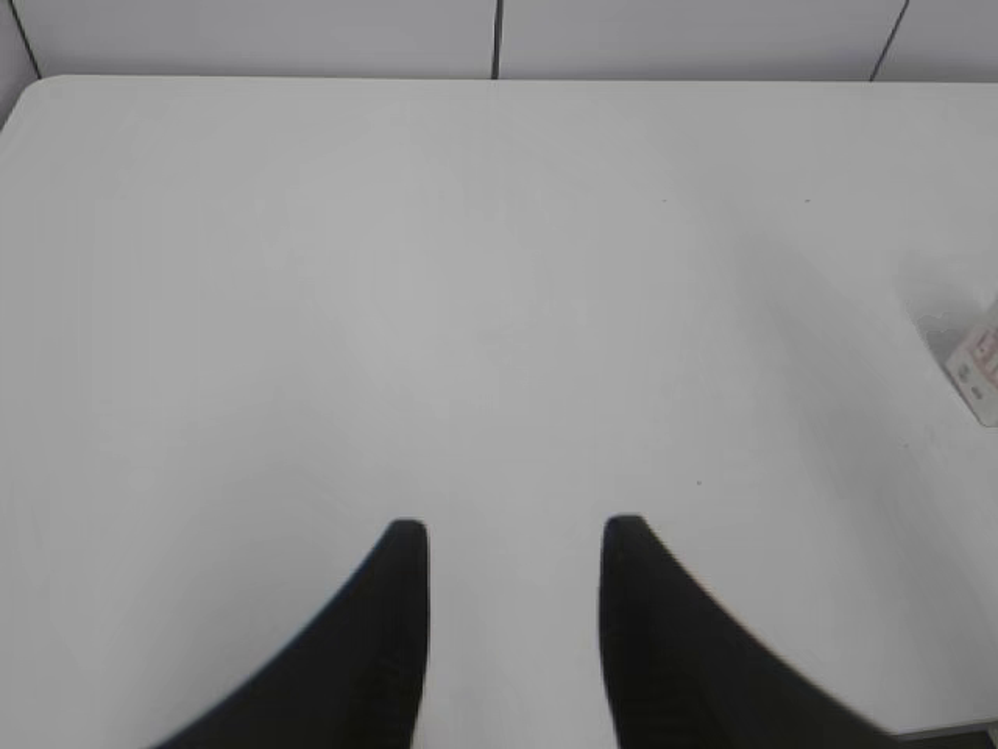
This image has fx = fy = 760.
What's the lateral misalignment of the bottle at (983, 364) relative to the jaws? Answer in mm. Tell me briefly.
My estimate is 273 millimeters right.
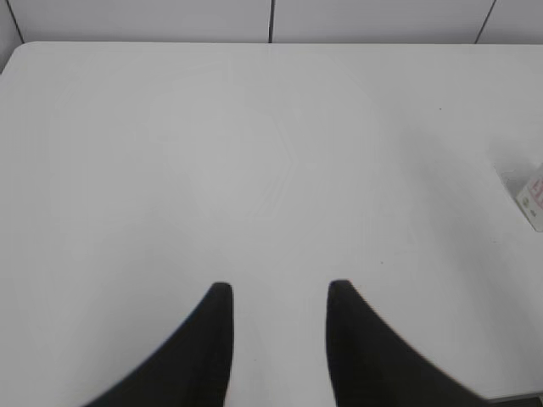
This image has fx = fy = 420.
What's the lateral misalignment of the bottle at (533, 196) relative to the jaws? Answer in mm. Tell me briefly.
My estimate is 272 millimeters right.
